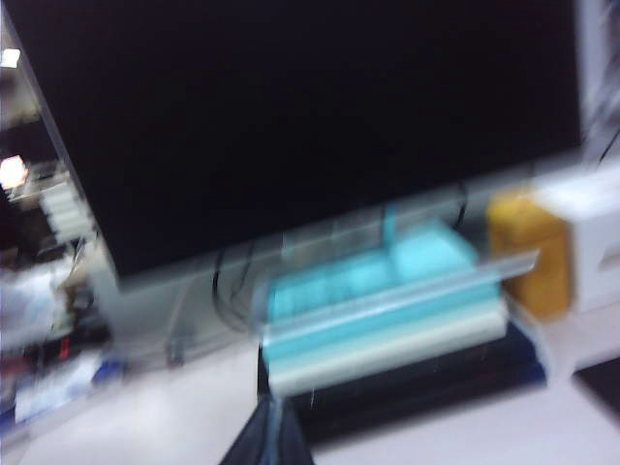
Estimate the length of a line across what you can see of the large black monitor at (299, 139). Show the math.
Real size ≈ 54.7 cm
Edge pixels: (63, 139), (580, 139)
Size in pixels = 580 - 63 = 517 px
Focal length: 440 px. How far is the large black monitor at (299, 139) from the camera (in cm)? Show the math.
Distance = focal length * real size / size in pixels = 440 * 54.7 / 517 = 46.6 cm
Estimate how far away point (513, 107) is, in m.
0.475
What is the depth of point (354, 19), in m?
0.423
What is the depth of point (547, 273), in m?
0.523
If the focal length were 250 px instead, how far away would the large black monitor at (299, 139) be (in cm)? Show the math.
Distance = focal length * real size / size in pixels = 250 * 54.7 / 517 = 26.5 cm
